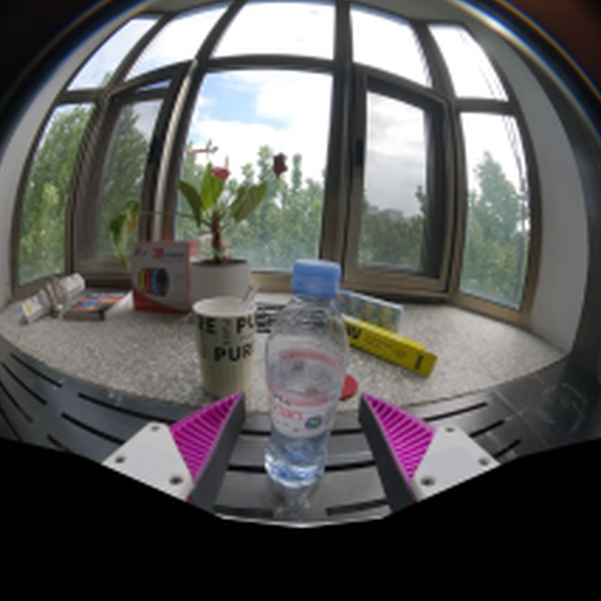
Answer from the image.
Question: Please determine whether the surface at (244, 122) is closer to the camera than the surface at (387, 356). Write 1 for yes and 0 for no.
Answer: 0

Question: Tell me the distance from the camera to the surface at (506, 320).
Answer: About 82.6 centimetres from the camera.

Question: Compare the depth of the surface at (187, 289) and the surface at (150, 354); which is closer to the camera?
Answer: Going with the surface at (150, 354).

